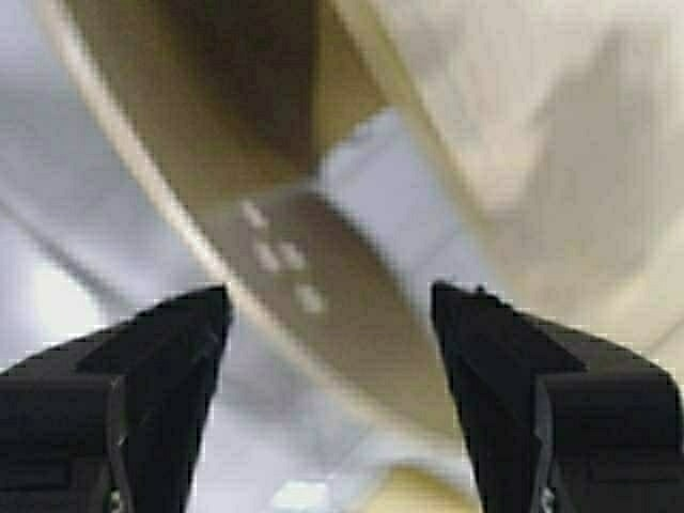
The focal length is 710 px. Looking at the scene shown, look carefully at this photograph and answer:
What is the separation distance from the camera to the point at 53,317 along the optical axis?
1068mm

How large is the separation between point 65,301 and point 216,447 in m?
0.392

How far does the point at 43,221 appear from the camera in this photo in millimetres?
998

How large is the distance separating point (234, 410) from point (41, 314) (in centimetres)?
35.4

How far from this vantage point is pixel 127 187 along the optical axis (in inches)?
40.20

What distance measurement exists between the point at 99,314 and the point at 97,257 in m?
0.098

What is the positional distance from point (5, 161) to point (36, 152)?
0.134 ft

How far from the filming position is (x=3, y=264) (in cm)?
100.3

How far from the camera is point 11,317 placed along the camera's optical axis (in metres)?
1.042

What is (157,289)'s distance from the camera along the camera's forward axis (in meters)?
1.111

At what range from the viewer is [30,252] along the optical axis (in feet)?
3.316

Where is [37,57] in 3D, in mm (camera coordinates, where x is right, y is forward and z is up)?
(-384, 888, 275)

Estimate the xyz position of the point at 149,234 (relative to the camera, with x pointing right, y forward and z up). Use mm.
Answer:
(-294, 1067, 63)

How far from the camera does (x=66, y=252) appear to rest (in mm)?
1029

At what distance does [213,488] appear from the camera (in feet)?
4.344

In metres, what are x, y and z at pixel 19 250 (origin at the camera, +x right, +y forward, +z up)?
(-0.460, 1.003, 0.037)

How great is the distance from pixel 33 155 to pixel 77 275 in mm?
191
